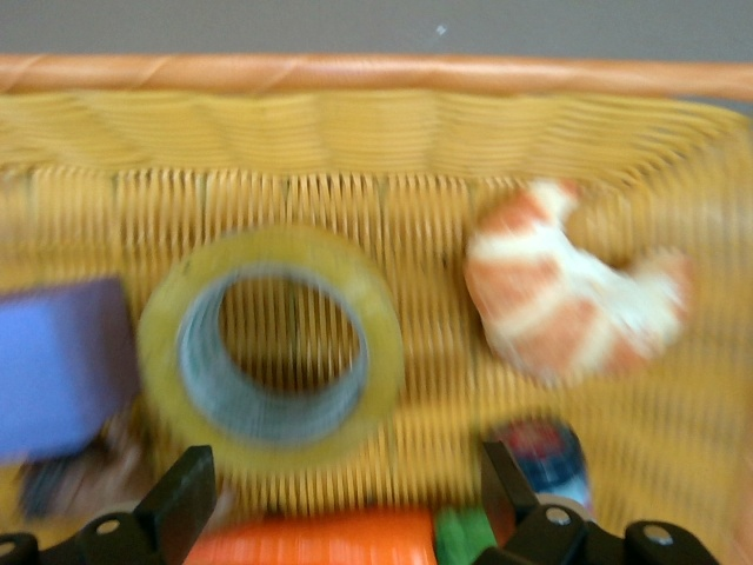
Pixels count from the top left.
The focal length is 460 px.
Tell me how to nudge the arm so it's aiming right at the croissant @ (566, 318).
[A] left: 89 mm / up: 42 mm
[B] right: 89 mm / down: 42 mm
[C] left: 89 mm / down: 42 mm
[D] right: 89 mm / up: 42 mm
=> [D]
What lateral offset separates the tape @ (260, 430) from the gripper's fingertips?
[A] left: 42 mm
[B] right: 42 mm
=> [A]
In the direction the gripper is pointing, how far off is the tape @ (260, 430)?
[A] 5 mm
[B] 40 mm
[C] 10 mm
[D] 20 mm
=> [B]
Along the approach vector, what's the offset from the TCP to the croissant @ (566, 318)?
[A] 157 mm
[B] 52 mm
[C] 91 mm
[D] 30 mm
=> [D]
